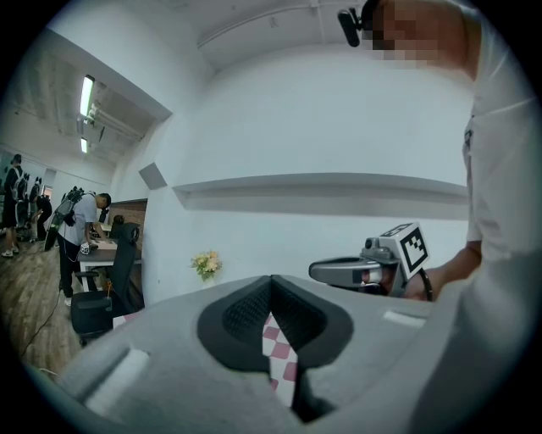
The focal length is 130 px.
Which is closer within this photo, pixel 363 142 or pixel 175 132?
pixel 363 142

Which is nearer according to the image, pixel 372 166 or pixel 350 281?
pixel 350 281

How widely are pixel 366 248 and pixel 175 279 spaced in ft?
4.170

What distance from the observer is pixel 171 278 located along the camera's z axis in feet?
2.712

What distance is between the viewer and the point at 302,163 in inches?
20.78

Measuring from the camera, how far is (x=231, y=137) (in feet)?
2.286

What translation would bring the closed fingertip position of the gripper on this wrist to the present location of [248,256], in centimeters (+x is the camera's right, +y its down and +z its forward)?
(-14.2, 18.4, 61.2)

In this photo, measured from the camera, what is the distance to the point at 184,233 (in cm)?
93.4

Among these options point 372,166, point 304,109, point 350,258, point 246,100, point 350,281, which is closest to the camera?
point 350,281

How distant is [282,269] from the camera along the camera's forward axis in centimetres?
65.0

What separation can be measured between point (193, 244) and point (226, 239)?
330 millimetres

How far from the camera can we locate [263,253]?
0.696m

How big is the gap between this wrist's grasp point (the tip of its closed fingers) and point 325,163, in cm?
52.4

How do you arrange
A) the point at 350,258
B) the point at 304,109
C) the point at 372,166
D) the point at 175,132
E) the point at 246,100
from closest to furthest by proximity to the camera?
the point at 350,258, the point at 372,166, the point at 304,109, the point at 246,100, the point at 175,132

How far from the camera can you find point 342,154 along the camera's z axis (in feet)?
1.563

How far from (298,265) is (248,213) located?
0.414 meters

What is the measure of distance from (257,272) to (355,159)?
0.743 metres

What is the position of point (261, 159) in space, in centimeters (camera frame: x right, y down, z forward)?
(-5.0, -27.7, 59.8)

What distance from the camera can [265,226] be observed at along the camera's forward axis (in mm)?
718

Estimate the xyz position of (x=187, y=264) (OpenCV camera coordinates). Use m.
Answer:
(-0.668, 0.391, 0.877)

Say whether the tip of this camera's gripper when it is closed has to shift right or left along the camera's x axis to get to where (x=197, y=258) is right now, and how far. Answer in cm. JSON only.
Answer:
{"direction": "left", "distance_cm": 40.6}

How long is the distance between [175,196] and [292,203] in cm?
91.6

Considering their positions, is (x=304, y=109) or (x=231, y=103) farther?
(x=231, y=103)

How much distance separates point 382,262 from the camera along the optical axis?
0.468 feet

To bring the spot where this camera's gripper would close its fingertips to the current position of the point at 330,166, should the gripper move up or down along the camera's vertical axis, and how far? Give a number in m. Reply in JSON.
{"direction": "up", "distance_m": 0.260}

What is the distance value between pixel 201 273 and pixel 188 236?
449 mm

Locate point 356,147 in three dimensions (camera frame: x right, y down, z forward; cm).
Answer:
(37.1, -30.2, 46.1)
